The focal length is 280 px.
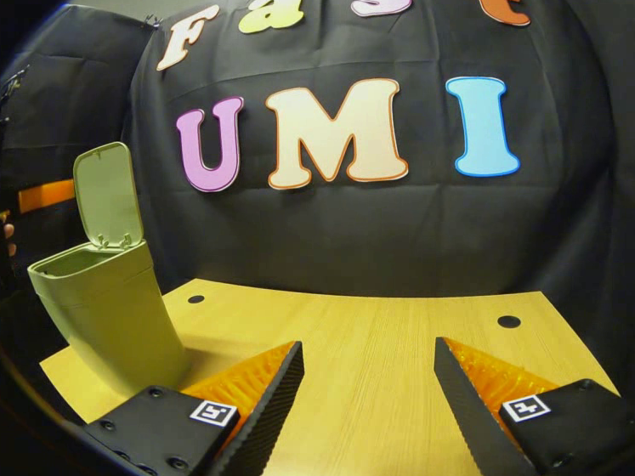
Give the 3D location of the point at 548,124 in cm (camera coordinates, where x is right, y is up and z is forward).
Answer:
(59.2, 33.8, 45.4)

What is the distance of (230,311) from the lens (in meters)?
0.692

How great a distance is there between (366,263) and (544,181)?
545 millimetres

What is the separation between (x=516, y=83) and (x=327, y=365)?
0.895 metres

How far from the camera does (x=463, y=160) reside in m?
0.562

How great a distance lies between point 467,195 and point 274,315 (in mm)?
594

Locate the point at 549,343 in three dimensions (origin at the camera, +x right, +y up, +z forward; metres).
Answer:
(0.459, -0.266, 0.364)

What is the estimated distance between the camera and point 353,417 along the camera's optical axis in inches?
13.01

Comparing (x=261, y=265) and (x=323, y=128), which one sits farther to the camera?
(x=261, y=265)

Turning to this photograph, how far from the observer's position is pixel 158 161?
0.838 m

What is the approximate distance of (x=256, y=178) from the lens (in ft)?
2.432

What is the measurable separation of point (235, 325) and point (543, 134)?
3.172ft

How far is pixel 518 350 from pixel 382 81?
2.586 feet

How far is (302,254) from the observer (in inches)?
29.98

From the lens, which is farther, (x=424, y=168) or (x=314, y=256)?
(x=314, y=256)

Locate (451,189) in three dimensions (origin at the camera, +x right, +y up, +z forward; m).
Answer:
(0.324, 0.132, 0.591)

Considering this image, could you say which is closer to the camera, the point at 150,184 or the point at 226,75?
the point at 226,75

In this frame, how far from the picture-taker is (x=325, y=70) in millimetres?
616

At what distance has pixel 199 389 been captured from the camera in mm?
99

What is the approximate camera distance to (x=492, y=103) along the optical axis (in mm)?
498

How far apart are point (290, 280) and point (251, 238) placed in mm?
181
